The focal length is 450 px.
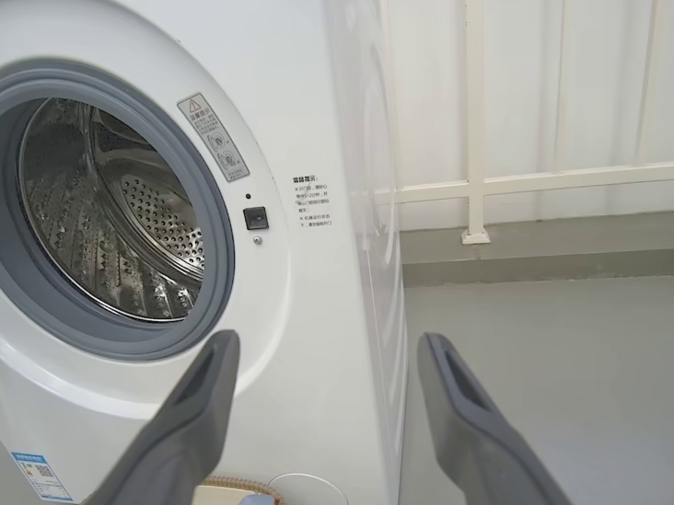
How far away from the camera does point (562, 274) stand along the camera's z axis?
1.115 m

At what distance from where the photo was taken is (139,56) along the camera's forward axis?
1.199 ft

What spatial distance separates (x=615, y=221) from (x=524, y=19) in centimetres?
56.2

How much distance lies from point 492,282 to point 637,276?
0.322 m

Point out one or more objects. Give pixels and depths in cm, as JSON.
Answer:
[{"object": "white railing", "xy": [601, 171], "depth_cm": 106.3}]

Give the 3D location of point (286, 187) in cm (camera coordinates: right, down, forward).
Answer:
(-4.3, -5.3, 37.5)

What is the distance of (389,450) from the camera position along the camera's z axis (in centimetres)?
51.6

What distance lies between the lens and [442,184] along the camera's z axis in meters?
1.143

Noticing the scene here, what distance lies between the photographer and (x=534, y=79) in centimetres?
107.3

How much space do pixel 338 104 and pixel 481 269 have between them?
874 mm

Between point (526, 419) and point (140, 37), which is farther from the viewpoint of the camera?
point (526, 419)

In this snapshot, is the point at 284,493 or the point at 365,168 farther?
the point at 284,493

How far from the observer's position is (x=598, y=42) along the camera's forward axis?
1.016 meters

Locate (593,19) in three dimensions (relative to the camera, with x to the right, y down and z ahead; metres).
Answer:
(0.548, -0.500, 1.002)

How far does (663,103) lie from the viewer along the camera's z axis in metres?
1.040

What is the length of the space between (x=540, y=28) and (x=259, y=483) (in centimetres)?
106.8

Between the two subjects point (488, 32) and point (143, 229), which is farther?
point (488, 32)

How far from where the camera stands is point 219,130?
1.250 ft
